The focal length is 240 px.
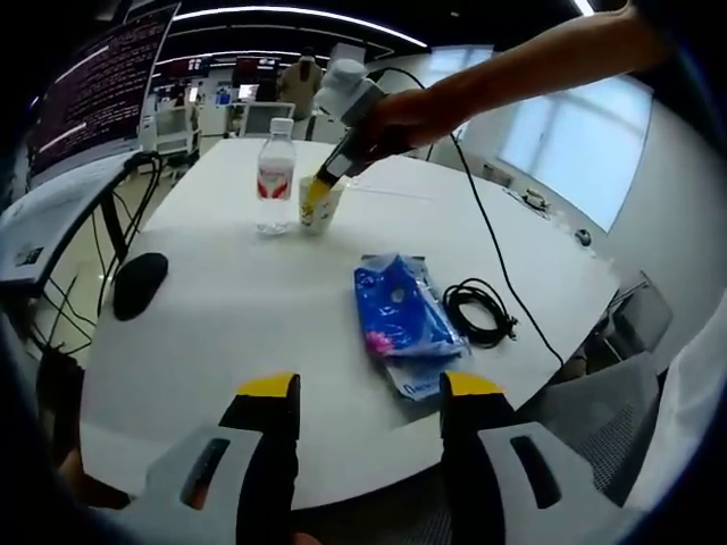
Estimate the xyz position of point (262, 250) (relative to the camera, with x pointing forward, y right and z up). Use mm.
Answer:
(314, -152, 28)

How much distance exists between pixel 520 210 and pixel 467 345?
1138mm

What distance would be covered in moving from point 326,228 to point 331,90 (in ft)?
0.717

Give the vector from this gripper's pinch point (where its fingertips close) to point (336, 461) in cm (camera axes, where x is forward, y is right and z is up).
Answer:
(1.8, -2.4, -9.9)

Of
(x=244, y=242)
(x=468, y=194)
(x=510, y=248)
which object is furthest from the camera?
(x=468, y=194)

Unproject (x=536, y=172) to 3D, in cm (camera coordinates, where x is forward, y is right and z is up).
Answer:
(209.5, 188.8, 112.2)

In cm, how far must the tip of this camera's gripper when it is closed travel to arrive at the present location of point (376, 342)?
9.7

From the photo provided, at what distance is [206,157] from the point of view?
1.884 ft

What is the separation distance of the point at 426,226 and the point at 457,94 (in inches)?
13.49

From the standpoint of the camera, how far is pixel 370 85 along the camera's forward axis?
206 mm

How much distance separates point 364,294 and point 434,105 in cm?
22.3

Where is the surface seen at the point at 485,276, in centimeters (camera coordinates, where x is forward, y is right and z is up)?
(41.9, 21.6, -1.2)

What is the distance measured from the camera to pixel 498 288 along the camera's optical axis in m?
0.396

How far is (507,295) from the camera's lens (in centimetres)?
38.7

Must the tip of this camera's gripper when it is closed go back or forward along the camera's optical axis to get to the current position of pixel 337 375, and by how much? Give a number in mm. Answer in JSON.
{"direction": "forward", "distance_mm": 82}

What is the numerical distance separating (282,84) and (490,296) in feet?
9.090

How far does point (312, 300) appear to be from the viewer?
0.888 feet

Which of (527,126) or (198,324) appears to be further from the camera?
(527,126)

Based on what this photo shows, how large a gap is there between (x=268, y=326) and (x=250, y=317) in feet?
0.076

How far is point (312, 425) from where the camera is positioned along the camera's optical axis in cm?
16.3

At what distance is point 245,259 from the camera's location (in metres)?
0.290

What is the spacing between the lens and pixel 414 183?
78.1cm

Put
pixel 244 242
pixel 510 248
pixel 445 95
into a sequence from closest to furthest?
1. pixel 445 95
2. pixel 244 242
3. pixel 510 248

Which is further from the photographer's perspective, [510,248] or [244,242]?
[510,248]

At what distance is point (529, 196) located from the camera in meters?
1.416

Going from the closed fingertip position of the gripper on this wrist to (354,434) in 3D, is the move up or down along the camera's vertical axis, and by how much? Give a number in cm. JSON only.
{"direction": "down", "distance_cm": 8.5}
